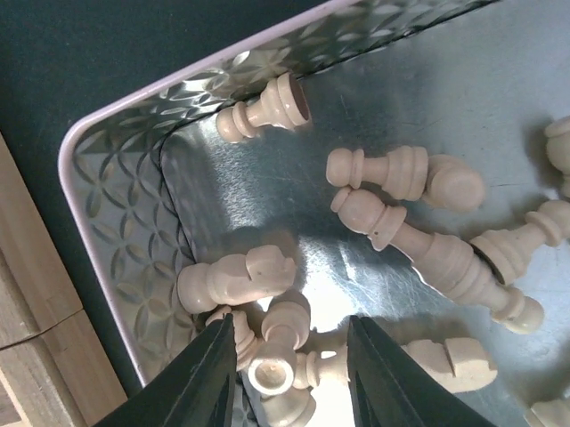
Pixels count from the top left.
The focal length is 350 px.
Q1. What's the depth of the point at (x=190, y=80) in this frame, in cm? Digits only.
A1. 7.5

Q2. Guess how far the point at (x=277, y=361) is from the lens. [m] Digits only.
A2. 0.097

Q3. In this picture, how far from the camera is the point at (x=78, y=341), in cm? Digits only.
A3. 14.0

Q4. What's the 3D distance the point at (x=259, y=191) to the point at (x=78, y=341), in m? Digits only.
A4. 0.097

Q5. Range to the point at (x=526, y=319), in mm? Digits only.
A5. 98

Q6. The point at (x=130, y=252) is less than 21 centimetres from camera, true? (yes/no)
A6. yes

